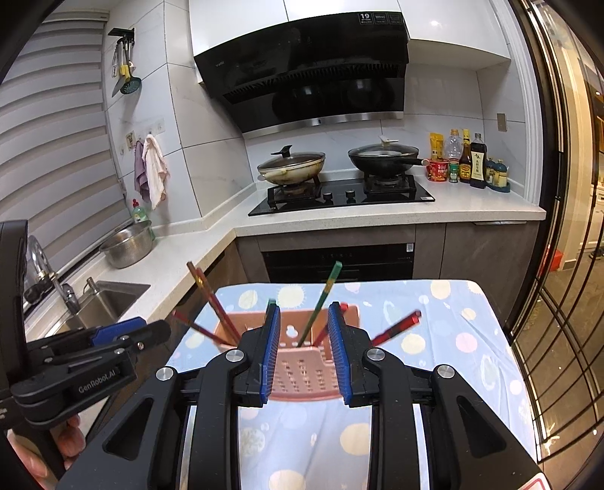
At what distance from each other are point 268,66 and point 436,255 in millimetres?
1026

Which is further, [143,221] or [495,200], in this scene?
[143,221]

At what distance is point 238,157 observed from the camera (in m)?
1.198

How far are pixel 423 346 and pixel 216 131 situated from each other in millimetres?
1171

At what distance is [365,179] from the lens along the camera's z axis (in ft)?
3.569

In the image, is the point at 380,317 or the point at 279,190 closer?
the point at 380,317

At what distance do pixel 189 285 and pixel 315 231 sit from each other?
0.463m

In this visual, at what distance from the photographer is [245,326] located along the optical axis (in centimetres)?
31.5

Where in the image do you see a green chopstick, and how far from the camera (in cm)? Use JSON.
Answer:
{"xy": [321, 302], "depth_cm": 27.4}

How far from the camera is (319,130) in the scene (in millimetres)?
1160

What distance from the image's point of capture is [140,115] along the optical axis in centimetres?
69.3

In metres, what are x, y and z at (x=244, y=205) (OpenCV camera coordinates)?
(-0.300, -0.243, 1.140)

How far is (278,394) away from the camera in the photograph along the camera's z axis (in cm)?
31.3

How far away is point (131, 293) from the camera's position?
1.870 feet

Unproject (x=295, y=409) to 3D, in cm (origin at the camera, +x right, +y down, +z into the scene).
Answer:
(-1.3, 23.9, 30.2)

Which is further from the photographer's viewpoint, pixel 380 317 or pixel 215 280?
pixel 215 280

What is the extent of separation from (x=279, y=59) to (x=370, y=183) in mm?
691

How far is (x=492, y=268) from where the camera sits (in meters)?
0.752
